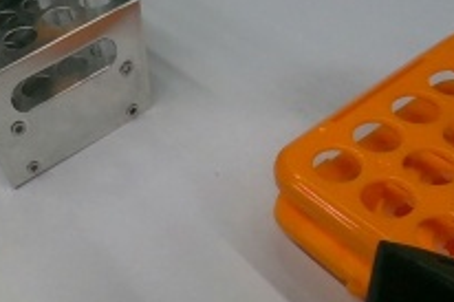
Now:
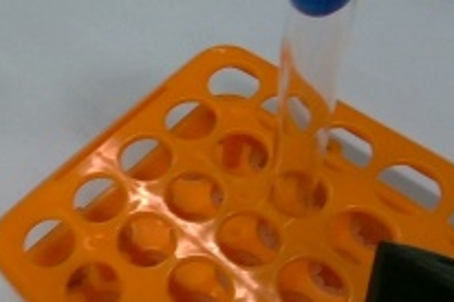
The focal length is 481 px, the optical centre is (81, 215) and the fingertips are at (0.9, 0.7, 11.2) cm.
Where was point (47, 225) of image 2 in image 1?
[329, 154]
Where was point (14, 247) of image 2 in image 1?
[303, 167]
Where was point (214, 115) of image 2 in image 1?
out of view
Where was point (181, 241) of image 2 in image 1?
out of view
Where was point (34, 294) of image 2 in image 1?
[332, 200]
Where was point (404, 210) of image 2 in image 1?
out of view
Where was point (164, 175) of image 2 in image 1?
[437, 120]
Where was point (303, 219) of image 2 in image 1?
out of view
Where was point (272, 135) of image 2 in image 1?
out of view
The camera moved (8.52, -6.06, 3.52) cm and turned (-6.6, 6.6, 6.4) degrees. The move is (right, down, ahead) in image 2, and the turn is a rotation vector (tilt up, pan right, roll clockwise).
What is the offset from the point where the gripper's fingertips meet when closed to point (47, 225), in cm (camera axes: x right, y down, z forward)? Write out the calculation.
In image 1: (329, 154)
Lens distortion: small
Without the rotation = (329, 154) rotated by (6.6, -6.6, -6.4) degrees = (257, 77)
Parallax in x = 257 - 47 = 210 px
Pixels from centre = 257 - 81 = 176 px
Depth = (focal length × move right - pixels from centre × move ahead) / parallax = (481 × 8.52 - 176 × 3.52) / 210 = (4098.12 - 619.52) / 210 = 3478.6 / 210 = 16.6 cm
Right of the camera = (x - centre x) × depth / focal length = (47 - 81) × 16.6 / 481 = -1.2 cm
Down from the camera = (y - centre y) × depth / focal length = (225 - 215) × 16.6 / 481 = 0.3 cm
From the fingertips = (right, down, depth) - fingertips = (-1.2, 0.3, 16.6) - (0.9, 0.7, 11.2) = (-2.1, -0.4, 5.4) cm
Between the fingers? no
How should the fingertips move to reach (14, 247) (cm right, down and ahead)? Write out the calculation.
In image 1: (303, 167)
Lens distortion: small
Without the rotation = (303, 167) rotated by (6.6, -6.6, -6.4) degrees = (233, 93)
Parallax in x = 233 - 14 = 219 px
Pixels from centre = 233 - 81 = 152 px
Depth = (focal length × move right - pixels from centre × move ahead) / parallax = (481 × 8.52 - 152 × 3.52) / 219 = (4098.12 - 535.04) / 219 = 3563.08 / 219 = 16.3 cm
Right of the camera = (x - centre x) × depth / focal length = (14 - 81) × 16.3 / 481 = -2.3 cm
Down from the camera = (y - centre y) × depth / focal length = (247 - 215) × 16.3 / 481 = 1.1 cm
From the fingertips = (right, down, depth) - fingertips = (-2.3, 1.1, 16.3) - (0.9, 0.7, 11.2) = (-3.2, 0.4, 5.1) cm
Between the fingers? no
